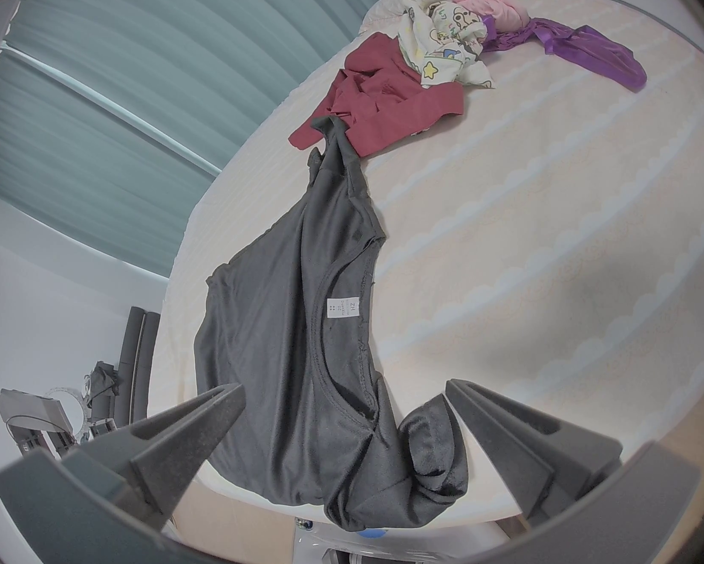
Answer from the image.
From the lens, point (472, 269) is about 17.2 centimetres away.
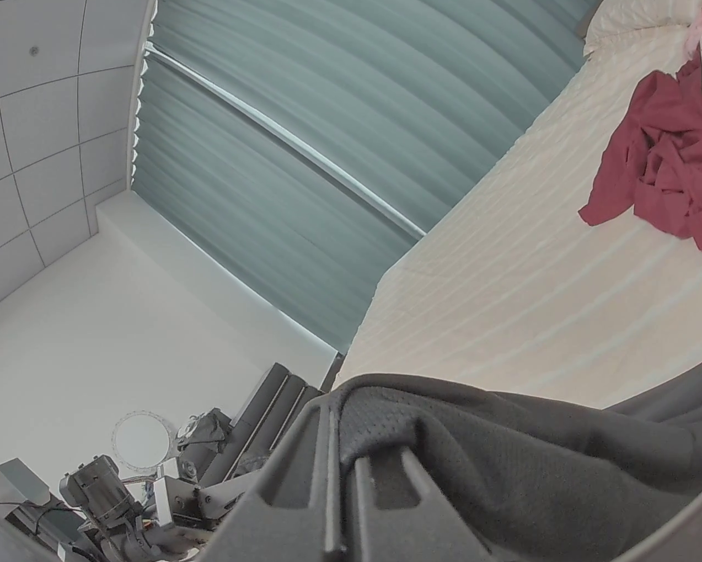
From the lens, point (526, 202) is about 70.4 centimetres away.
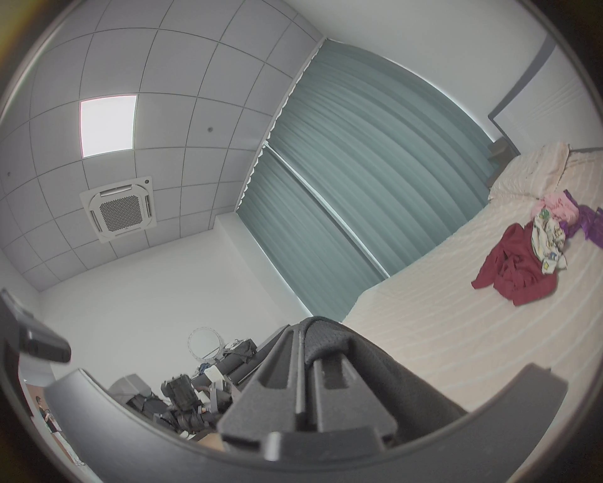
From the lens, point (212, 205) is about 272.1 centimetres away.
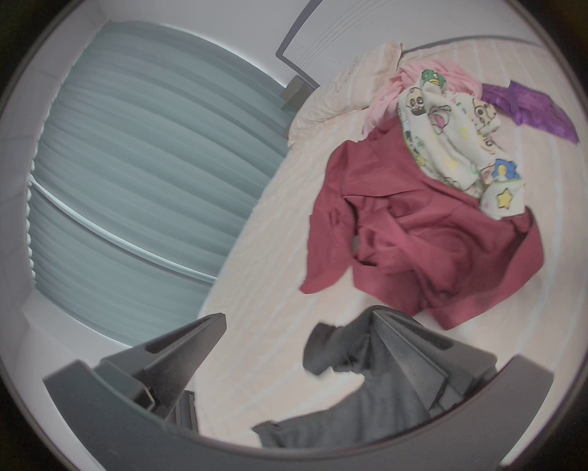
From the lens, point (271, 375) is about 30.0 centimetres away.
